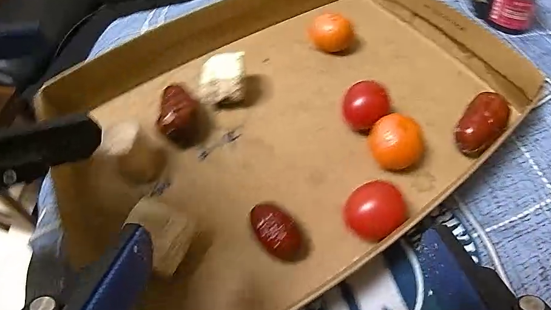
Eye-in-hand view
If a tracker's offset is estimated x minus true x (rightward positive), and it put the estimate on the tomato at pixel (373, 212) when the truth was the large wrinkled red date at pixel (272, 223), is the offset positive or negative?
Positive
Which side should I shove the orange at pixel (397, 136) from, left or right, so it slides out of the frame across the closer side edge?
Left
